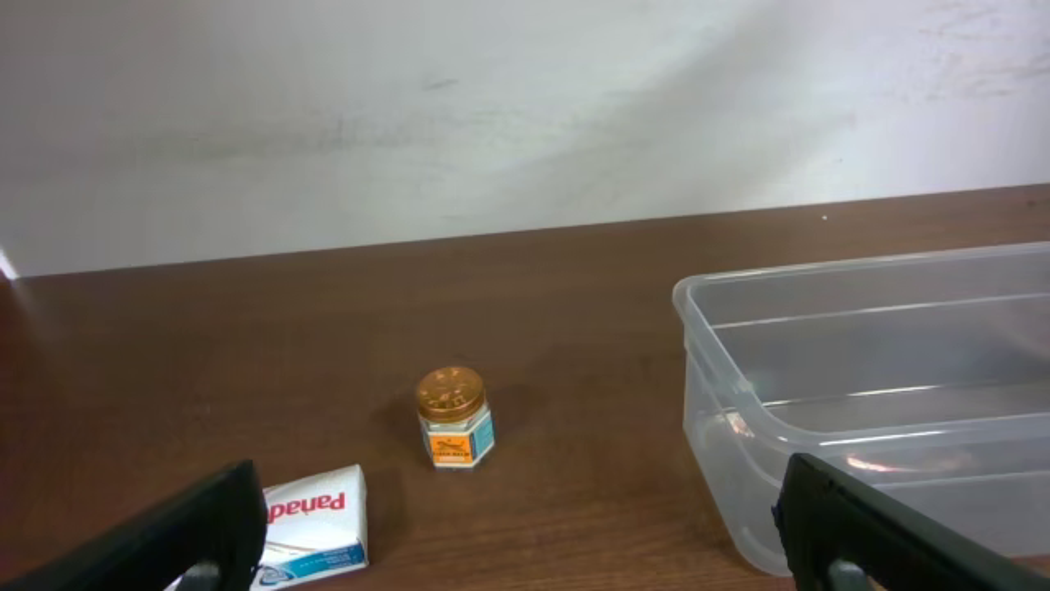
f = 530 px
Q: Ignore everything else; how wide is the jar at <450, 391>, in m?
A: 0.038
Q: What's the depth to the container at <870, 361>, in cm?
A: 32.5
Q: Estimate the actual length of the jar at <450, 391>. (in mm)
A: 59
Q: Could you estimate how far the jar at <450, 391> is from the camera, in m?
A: 0.299
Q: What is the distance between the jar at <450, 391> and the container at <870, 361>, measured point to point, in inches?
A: 10.1
